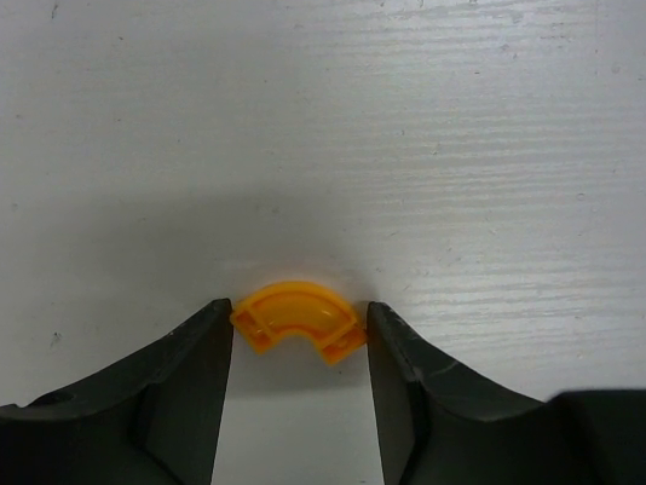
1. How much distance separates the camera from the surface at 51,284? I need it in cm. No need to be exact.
Around 15 centimeters.
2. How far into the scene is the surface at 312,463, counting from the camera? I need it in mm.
Around 163 millimeters.
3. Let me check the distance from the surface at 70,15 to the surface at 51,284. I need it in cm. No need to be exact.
Around 8 centimeters.
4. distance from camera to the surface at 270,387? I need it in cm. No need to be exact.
Around 16 centimeters.
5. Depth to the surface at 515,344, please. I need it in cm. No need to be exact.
Around 15 centimeters.
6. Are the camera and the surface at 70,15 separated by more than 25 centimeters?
No.
